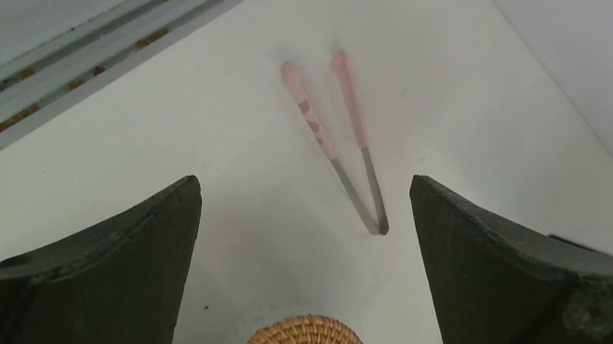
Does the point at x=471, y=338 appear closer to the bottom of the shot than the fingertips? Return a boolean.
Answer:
True
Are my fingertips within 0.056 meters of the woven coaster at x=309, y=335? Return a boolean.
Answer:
False
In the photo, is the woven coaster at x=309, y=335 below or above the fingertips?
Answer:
Below
